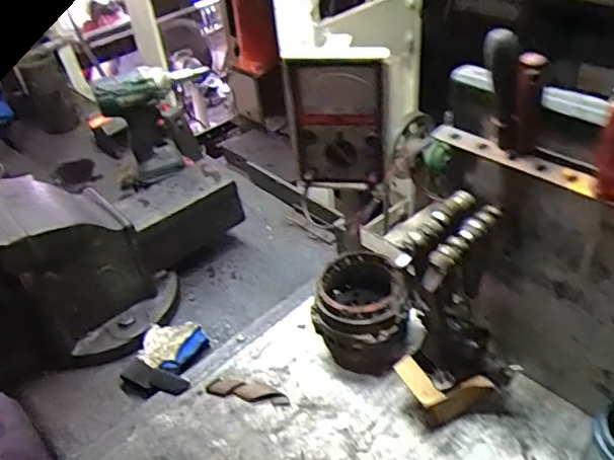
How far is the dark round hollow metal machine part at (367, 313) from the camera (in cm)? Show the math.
Opposite edges: (363, 250), (363, 374)
Actual size ≈ 17.4 cm
Size in the image = 374 - 250 = 124 px
Focal length ≈ 570 px
Depth = focal length * actual size / size in the image = 570 * 17.4 / 124 = 80.0 cm
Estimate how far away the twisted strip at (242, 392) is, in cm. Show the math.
Opposite edges: (205, 387), (288, 398)
Actual size ≈ 11.7 cm
Size in the image = sqrt((288 - 205)^2 + (398 - 387)^2) = 84 px
Depth = focal length * actual size / size in the image = 570 * 11.7 / 84 = 79.4 cm
